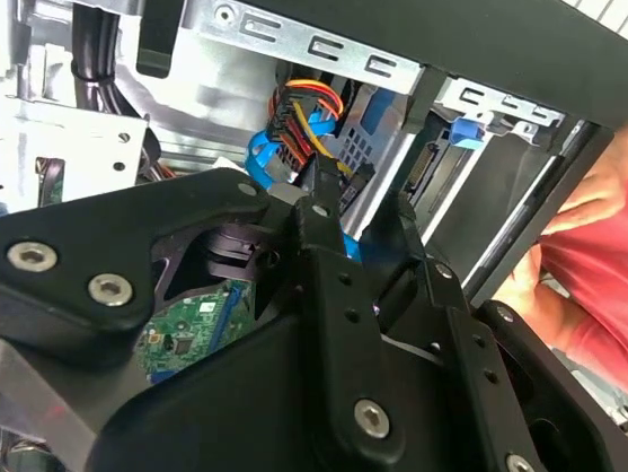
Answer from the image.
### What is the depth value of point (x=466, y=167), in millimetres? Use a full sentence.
Measured from the camera, point (x=466, y=167) is 221 mm away.

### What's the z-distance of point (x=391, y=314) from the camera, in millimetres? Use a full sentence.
The depth at point (x=391, y=314) is 121 mm.

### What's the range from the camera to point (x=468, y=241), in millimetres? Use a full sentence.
Relative to the camera, point (x=468, y=241) sits at a depth of 276 mm.

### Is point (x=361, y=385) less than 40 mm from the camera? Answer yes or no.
No

